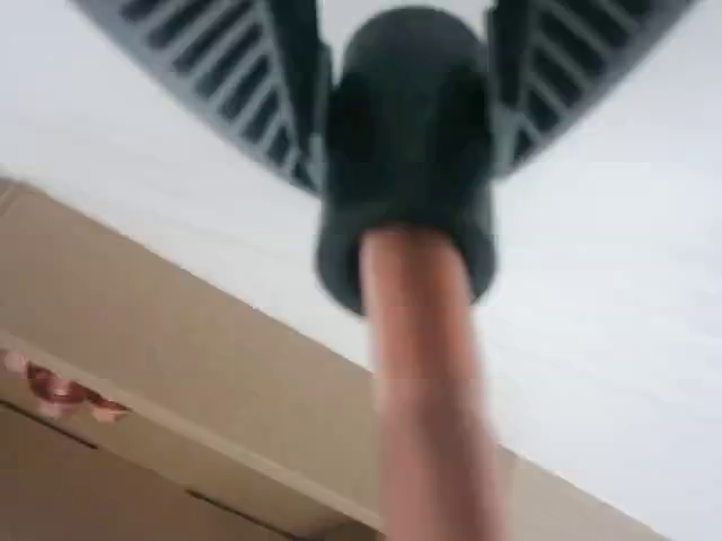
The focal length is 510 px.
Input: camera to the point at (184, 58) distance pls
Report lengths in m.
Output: 0.091
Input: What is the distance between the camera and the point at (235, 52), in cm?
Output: 9.7
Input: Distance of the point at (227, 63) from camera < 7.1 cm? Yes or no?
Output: no
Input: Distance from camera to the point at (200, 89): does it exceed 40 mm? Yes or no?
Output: yes
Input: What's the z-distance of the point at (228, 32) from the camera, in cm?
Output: 9.3
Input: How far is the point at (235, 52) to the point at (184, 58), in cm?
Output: 1.0
